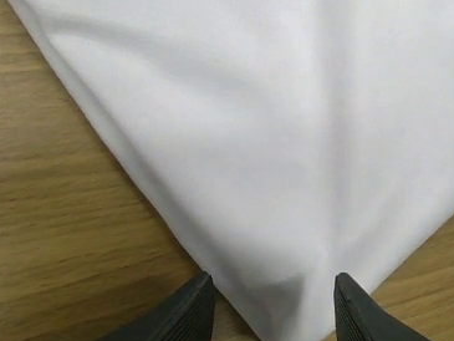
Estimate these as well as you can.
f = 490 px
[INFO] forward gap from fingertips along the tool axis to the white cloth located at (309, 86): 5.9cm
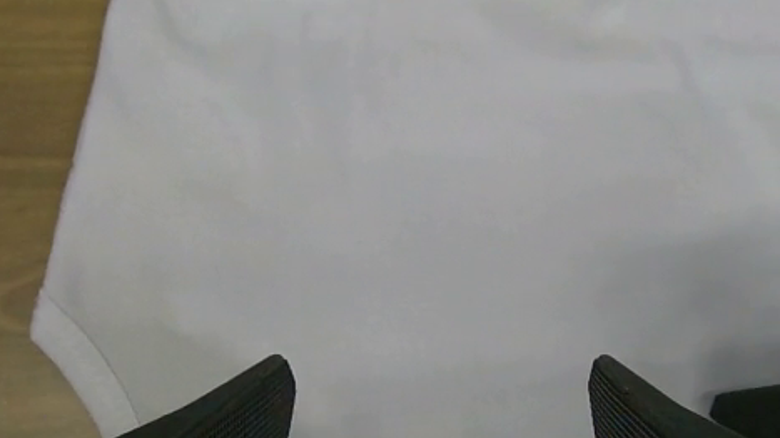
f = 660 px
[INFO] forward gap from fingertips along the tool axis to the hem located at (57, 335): 5.8cm
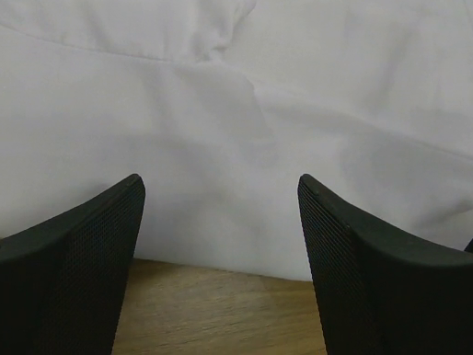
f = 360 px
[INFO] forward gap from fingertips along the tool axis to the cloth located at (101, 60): 5.9cm
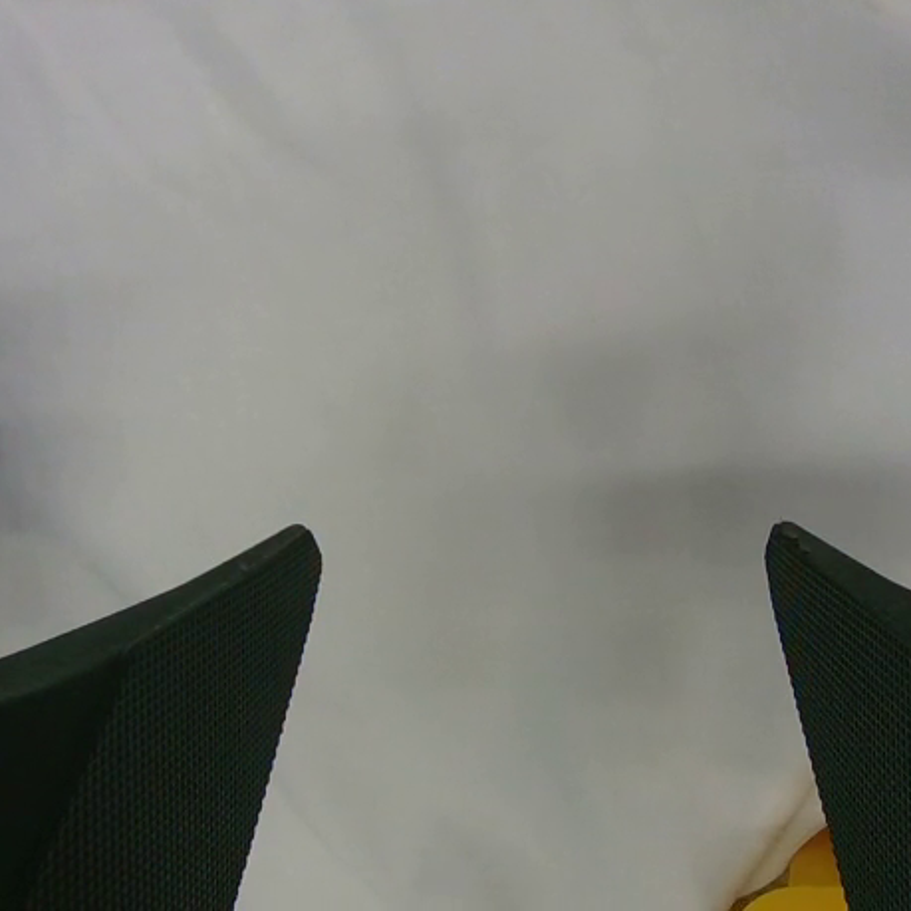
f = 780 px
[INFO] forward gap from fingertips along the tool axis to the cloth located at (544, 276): 10.4cm
